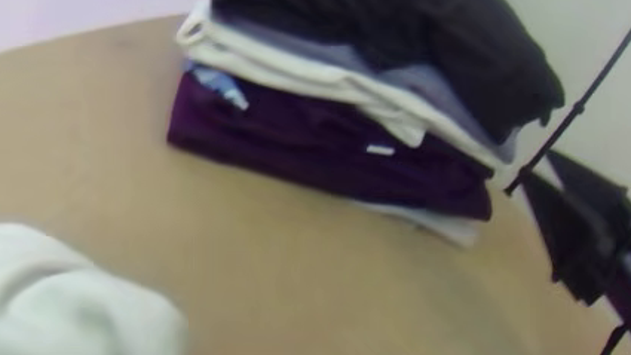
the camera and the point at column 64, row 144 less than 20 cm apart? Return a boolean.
false
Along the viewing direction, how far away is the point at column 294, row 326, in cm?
~36.6 cm
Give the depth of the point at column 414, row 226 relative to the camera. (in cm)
~51.0 cm
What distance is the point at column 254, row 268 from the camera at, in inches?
~15.2 in
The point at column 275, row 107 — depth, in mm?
~449 mm
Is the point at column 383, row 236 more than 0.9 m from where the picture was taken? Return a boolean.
false
